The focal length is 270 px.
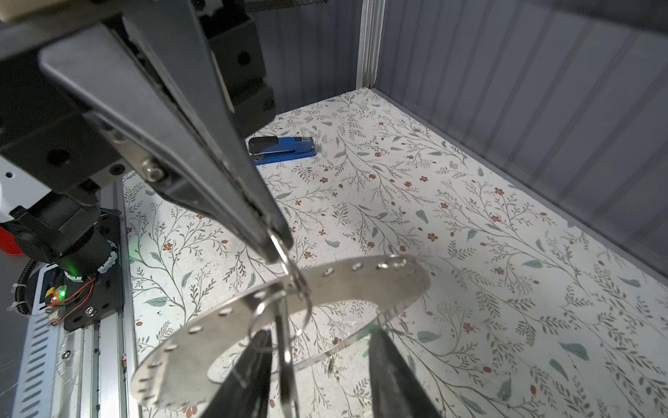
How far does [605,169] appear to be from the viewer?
473 mm

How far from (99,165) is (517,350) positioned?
18.40 inches

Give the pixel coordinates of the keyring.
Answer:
(367, 285)

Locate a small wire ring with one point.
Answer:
(289, 266)

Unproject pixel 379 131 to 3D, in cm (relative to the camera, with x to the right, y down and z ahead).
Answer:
(11.6, -18.9, 68.5)

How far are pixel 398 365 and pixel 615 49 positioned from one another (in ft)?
1.894

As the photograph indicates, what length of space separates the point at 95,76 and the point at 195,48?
0.028 m

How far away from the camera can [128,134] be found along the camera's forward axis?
0.233ft

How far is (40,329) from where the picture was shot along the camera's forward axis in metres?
0.362

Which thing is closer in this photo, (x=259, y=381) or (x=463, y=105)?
(x=259, y=381)

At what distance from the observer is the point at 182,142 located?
71 millimetres

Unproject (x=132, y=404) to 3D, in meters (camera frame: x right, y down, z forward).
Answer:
(-0.239, 0.216, 0.319)

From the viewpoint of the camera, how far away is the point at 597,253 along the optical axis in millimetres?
469

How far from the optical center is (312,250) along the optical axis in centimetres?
45.7

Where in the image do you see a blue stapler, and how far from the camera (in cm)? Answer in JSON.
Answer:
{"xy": [282, 148], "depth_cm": 58.5}

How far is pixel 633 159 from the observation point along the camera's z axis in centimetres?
43.8

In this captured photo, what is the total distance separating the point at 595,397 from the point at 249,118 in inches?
18.81

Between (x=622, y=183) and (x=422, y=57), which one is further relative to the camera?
(x=422, y=57)

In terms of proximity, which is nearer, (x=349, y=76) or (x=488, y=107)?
(x=488, y=107)

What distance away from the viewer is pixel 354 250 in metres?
0.459
